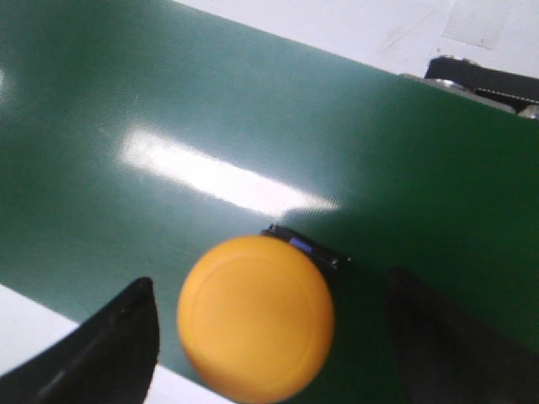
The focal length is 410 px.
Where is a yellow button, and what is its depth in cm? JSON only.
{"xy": [255, 307], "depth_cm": 11.6}
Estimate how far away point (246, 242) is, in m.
0.124
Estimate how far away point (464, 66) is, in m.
0.197
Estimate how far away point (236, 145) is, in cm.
18.3
